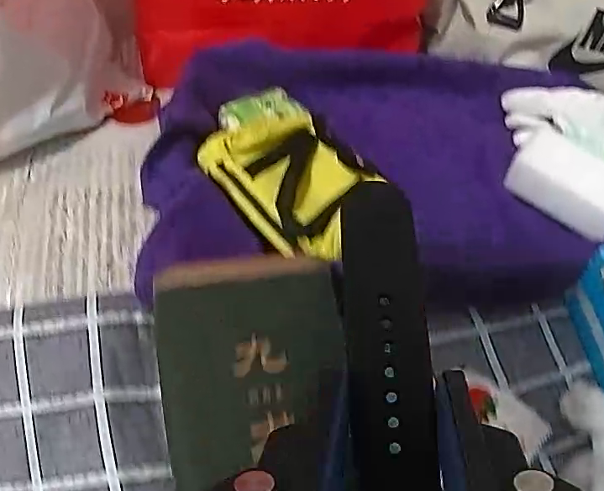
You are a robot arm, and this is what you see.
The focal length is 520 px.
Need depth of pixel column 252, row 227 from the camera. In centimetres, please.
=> It's about 28.1 centimetres away.
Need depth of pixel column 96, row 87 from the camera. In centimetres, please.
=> It's about 35.2 centimetres away.
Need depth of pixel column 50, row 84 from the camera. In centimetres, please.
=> It's about 30.8 centimetres away.
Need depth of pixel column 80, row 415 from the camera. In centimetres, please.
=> It's about 22.7 centimetres away.
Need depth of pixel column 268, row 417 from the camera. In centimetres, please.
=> It's about 18.3 centimetres away.
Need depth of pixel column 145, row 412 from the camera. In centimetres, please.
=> It's about 23.5 centimetres away.
